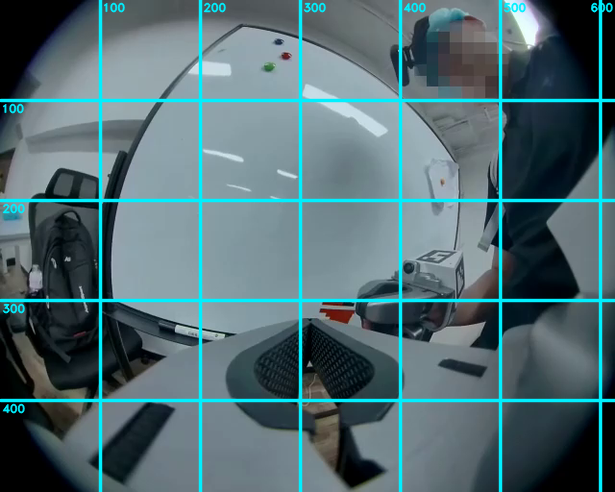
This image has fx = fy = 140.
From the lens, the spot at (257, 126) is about 9in away.
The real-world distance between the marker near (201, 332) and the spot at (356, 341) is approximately 12in.
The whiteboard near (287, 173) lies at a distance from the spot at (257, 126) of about 5in.
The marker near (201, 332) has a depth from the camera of 9in.
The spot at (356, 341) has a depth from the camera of 3in.
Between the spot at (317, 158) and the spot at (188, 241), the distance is 12in.
